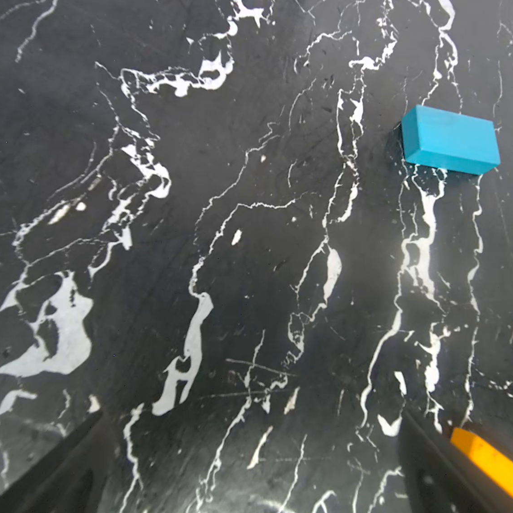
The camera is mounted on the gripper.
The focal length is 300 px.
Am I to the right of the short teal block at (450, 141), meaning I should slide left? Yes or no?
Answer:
No.
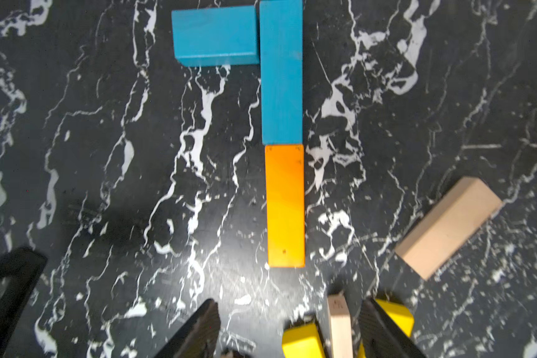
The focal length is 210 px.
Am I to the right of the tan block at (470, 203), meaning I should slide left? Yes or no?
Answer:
No.
